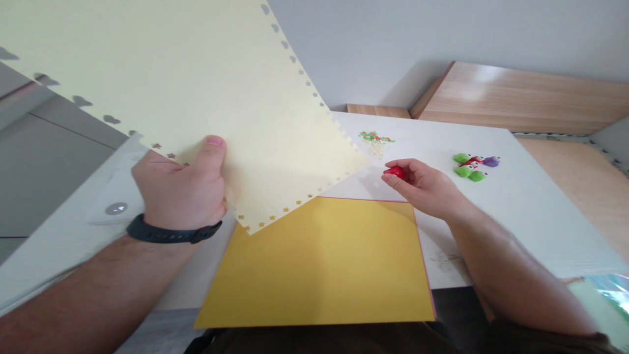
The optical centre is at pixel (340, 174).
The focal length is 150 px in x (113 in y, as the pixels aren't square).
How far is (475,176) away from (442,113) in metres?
0.736

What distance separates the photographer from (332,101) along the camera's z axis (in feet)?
2.993

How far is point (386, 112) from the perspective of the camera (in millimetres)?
926

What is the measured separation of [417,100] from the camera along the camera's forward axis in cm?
90.1

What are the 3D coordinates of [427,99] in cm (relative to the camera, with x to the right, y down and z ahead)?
(45.3, -52.1, 80.0)

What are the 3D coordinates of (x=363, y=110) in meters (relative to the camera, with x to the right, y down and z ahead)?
(0.135, -0.499, 0.898)

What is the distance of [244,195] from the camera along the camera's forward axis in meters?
0.184

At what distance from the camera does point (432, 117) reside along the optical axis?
87.7cm

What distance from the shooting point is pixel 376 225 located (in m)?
0.267

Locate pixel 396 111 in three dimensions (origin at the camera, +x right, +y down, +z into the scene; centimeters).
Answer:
(34.7, -51.6, 95.0)

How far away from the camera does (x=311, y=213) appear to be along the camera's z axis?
10.40 inches

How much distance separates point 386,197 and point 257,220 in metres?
0.230

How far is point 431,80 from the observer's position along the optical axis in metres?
0.795

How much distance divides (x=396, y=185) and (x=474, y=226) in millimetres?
112

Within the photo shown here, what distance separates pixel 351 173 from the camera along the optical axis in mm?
240

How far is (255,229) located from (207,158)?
0.117 m
